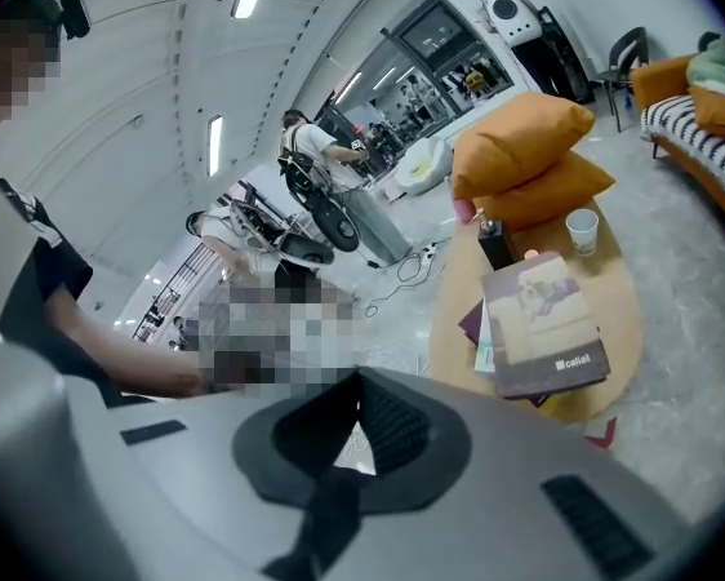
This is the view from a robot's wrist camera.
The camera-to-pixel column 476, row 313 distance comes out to 0.4m.
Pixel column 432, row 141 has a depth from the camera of 2.2m.
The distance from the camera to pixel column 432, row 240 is 1.7m.
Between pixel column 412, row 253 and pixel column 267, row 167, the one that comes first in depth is pixel column 412, row 253.
